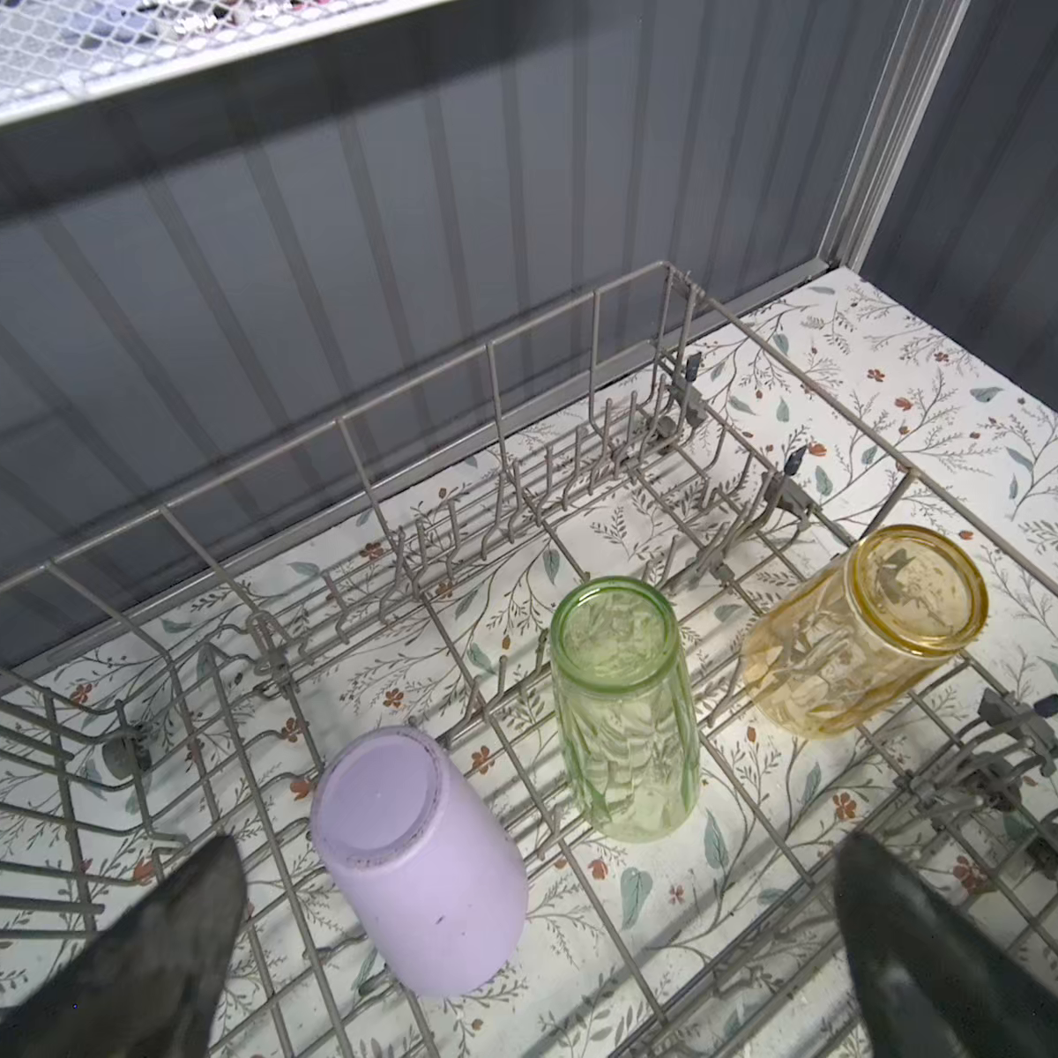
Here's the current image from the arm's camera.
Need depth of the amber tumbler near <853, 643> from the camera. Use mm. The depth is 282 mm.
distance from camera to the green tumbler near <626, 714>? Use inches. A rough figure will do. I'd say 10 in.
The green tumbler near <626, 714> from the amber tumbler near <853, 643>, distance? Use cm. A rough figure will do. Estimated: 12 cm.
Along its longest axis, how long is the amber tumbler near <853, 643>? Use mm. I'd put the amber tumbler near <853, 643> at 141 mm.
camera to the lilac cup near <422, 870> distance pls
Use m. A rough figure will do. Around 0.24 m.
